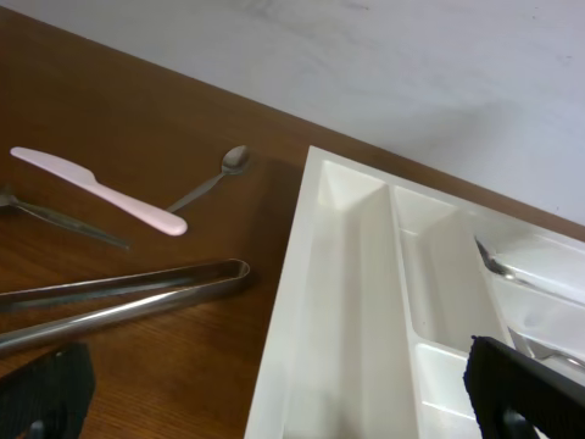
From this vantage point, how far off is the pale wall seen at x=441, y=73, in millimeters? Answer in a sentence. The depth of the pale wall seen at x=441, y=73 is 534 mm.
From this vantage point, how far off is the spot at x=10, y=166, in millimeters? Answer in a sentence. The depth of the spot at x=10, y=166 is 337 mm.
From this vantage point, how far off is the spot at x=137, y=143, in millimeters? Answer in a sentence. The depth of the spot at x=137, y=143 is 423 mm.
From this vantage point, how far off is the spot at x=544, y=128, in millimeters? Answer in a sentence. The depth of the spot at x=544, y=128 is 549 mm.
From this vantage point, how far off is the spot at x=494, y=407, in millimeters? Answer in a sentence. The depth of the spot at x=494, y=407 is 86 mm.
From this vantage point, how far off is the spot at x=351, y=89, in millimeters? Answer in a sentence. The depth of the spot at x=351, y=89 is 569 mm.
